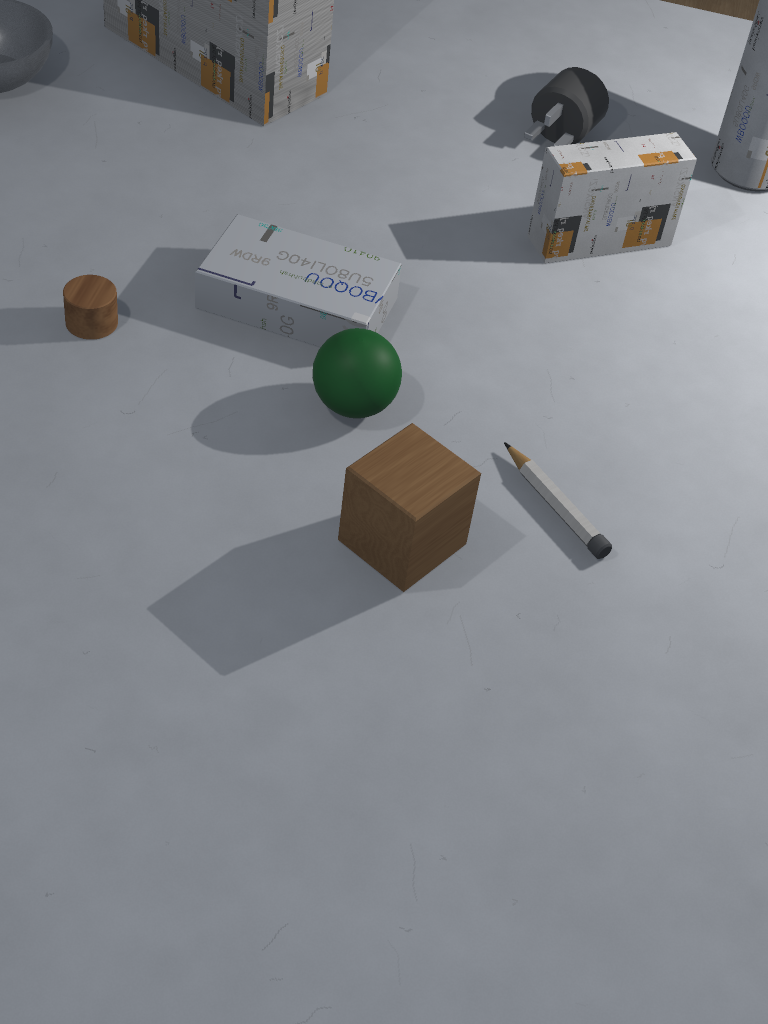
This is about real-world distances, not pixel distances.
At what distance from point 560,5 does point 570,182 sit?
324 mm

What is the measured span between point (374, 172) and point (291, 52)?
0.312 feet

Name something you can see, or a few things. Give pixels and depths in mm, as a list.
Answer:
- ball [357, 373]: 784 mm
- block [407, 506]: 704 mm

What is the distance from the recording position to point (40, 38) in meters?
1.00

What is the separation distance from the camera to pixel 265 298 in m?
0.84

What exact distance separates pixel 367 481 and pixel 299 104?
40.1 centimetres

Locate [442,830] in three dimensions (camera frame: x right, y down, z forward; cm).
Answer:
(2.6, 13.9, 65.3)

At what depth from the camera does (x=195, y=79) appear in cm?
101.9

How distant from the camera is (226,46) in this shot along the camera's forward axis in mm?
979

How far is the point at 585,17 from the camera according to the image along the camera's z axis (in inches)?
44.67

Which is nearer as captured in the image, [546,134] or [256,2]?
[256,2]

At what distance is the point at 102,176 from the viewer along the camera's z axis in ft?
3.09

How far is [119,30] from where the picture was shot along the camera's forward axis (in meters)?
1.05

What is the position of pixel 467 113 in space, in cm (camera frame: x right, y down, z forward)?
(5.8, -27.5, 103.1)

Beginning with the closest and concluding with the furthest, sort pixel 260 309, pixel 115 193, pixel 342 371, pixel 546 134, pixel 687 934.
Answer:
pixel 687 934 < pixel 342 371 < pixel 260 309 < pixel 115 193 < pixel 546 134

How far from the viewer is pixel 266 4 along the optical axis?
3.057 feet

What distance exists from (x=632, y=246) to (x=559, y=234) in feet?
0.19
